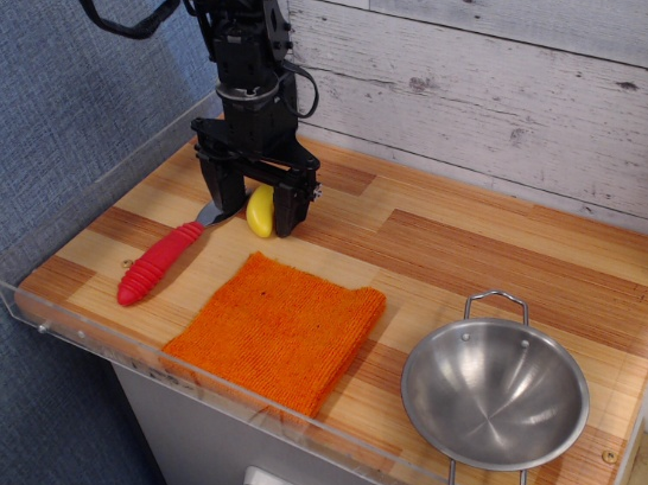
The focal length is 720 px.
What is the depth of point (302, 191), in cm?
49.3
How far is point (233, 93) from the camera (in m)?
0.454
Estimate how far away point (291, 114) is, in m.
0.498
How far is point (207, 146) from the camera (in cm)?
51.3
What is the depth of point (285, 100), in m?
0.485
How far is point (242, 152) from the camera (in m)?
0.487
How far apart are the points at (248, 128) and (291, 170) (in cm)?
4.0
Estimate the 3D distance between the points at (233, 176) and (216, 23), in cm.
11.8
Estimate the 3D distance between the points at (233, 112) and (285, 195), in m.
0.064
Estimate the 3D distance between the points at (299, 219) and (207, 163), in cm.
7.7
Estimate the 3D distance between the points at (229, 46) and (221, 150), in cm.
9.4
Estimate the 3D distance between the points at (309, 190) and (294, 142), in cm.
3.6
